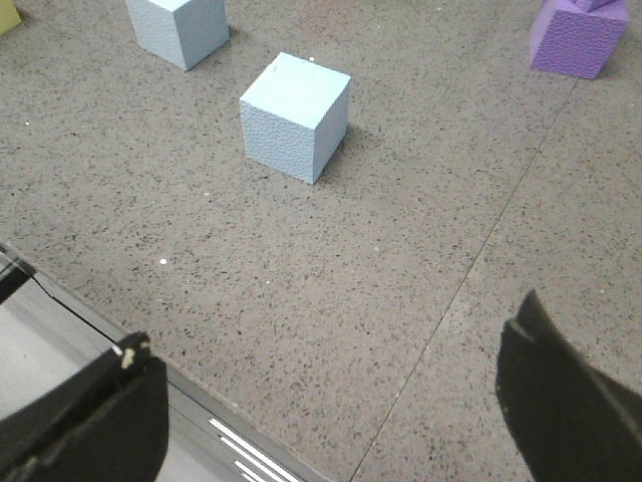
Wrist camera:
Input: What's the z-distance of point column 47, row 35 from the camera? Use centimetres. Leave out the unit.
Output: 47.1
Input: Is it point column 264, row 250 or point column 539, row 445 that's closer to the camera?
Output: point column 539, row 445
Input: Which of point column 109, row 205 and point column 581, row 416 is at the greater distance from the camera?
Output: point column 109, row 205
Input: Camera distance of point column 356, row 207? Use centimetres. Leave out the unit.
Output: 37.0
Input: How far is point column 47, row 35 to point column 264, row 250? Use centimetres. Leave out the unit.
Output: 32.0
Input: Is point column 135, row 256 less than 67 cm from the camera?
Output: Yes
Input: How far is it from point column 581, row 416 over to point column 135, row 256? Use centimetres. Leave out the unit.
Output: 30.9
